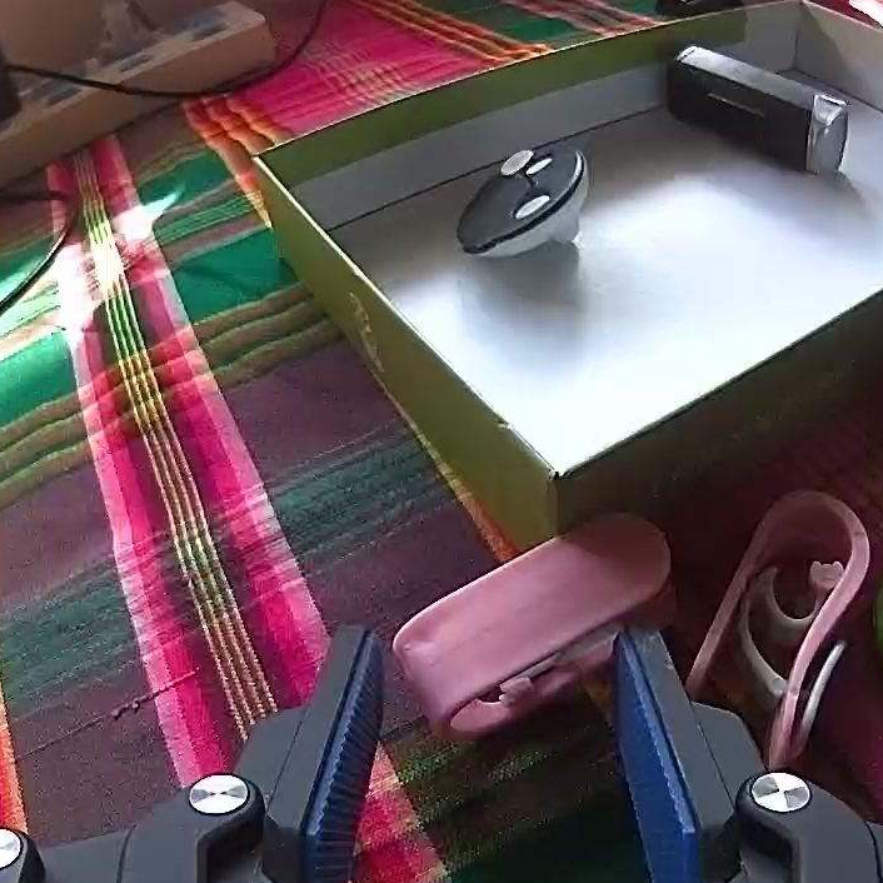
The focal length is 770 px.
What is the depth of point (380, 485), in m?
0.166
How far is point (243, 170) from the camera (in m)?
0.268
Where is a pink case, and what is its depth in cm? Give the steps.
Pixel: (533, 608)
Edge pixels: (414, 697), (669, 551)
Apparent size = √((669 − 414)² + (697 − 551)²) = 294 px
Real size ≈ 4.7 cm
Distance from the camera = focal length × real size / apparent size = 770 × 4.7 / 294 = 12.3 cm
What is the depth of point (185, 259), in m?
0.233
